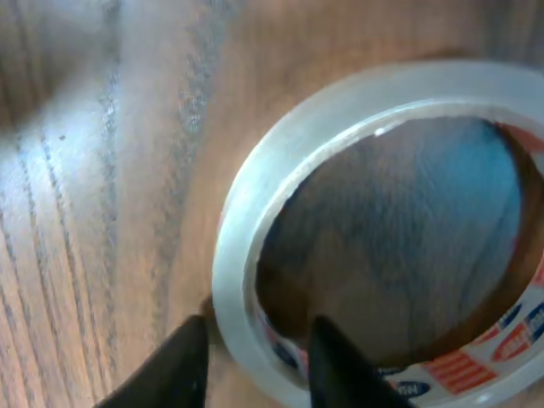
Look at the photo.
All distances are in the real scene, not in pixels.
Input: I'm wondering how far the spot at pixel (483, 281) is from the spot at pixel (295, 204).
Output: distance from the spot at pixel (295, 204) to the spot at pixel (483, 281) is roughly 5.6 cm
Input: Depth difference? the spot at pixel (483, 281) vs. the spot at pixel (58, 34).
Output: The spot at pixel (483, 281) sits deeper in the scene than the spot at pixel (58, 34), by 3.1 cm.
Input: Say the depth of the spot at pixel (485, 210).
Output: From where the picture was taken, the spot at pixel (485, 210) is about 9.1 cm away.
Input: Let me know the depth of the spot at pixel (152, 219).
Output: In this image, the depth of the spot at pixel (152, 219) is roughly 8.5 cm.
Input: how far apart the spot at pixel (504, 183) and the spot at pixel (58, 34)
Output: The vector from the spot at pixel (504, 183) to the spot at pixel (58, 34) has a length of 10.2 cm.
